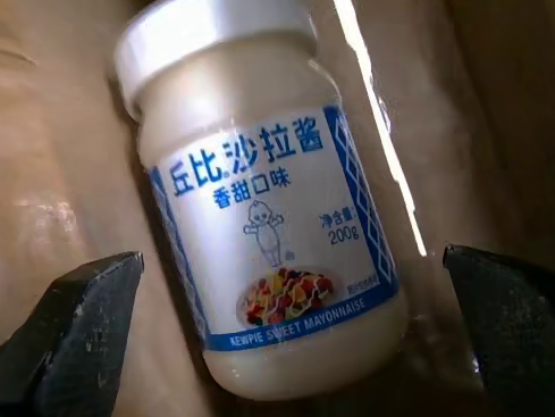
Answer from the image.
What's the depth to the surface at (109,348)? ~80mm
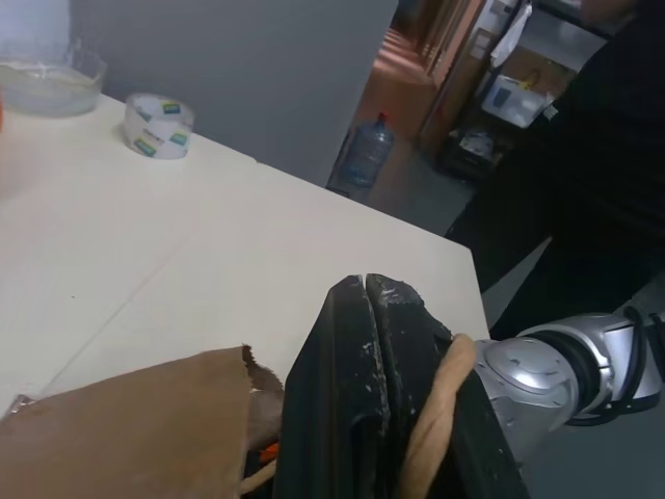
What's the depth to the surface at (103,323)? ~346mm
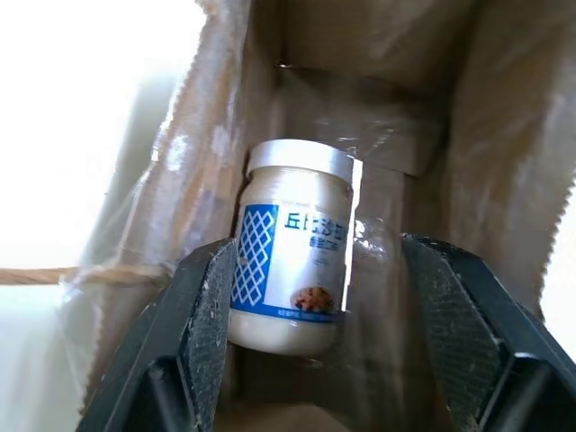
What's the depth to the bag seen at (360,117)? ~156mm
